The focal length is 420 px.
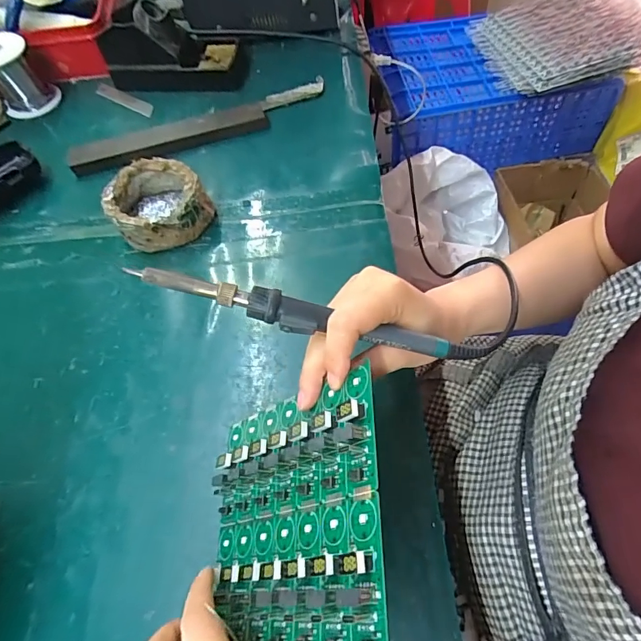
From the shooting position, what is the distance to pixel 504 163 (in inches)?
43.58

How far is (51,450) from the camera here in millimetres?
344

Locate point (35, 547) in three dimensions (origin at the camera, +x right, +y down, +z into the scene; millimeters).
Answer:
(-186, 152, 310)

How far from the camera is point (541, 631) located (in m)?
0.258

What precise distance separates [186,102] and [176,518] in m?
0.460

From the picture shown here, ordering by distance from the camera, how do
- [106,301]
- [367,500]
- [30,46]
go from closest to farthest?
[367,500]
[106,301]
[30,46]

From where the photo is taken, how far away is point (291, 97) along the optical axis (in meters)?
0.513

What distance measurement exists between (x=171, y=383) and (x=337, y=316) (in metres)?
0.188

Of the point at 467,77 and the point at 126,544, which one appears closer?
the point at 126,544

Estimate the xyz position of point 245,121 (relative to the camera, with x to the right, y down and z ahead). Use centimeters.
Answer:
(-7.7, -21.8, 48.6)

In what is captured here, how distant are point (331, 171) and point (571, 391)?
0.334 meters

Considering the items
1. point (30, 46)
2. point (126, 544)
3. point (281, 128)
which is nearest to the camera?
point (126, 544)

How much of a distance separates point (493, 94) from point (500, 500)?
983mm

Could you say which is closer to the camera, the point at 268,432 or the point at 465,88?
the point at 268,432

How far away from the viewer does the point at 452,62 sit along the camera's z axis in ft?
3.491

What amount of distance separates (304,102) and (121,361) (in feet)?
1.157

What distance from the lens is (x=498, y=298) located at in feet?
0.998

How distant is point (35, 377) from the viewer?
37.7cm

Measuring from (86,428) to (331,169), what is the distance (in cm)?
32.3

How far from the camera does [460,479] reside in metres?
0.341

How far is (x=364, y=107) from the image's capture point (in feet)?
1.709

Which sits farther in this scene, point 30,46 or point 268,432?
point 30,46

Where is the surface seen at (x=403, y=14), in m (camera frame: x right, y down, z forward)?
(0.266, -0.939, 1.288)
